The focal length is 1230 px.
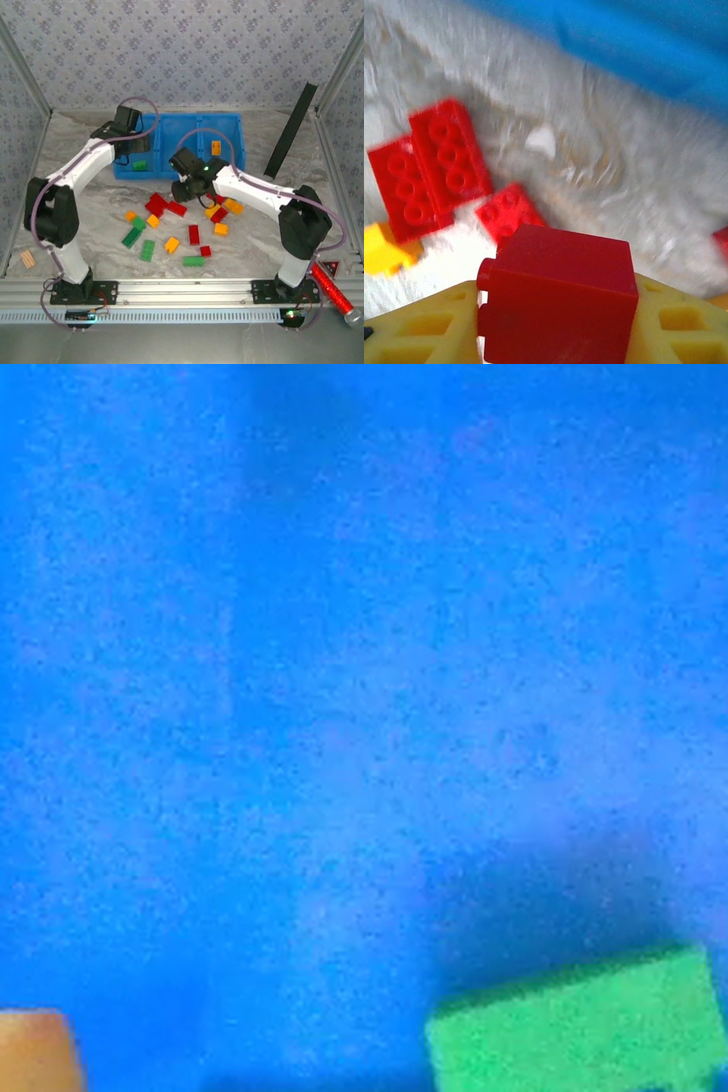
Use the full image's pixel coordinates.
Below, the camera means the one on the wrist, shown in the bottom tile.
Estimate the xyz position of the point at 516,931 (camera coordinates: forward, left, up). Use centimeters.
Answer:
(23.6, -2.9, -3.8)

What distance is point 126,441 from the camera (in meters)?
0.188

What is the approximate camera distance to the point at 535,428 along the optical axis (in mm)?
248

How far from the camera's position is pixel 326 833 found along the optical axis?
24.4 cm

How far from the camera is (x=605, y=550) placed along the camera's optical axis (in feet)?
0.796

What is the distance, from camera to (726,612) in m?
0.238

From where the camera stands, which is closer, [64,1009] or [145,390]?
[64,1009]

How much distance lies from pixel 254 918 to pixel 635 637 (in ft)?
0.301

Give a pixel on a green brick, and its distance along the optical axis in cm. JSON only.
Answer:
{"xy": [576, 1046], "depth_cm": 20.2}

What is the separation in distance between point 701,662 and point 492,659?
0.042m

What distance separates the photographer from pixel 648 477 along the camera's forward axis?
243mm

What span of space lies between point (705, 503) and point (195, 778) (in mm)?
114

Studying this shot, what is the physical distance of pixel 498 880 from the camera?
0.237 metres

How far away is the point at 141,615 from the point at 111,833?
34mm

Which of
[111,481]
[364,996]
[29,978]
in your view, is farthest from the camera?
[364,996]

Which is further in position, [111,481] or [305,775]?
[305,775]

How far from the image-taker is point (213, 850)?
242 mm

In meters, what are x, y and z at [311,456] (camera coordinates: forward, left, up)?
(0.253, 0.011, 0.056)
